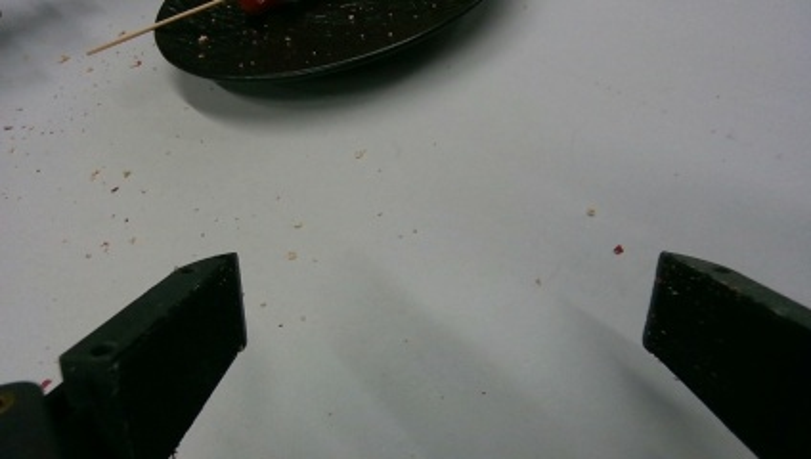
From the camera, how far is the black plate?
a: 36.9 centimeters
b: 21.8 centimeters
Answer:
b: 21.8 centimeters
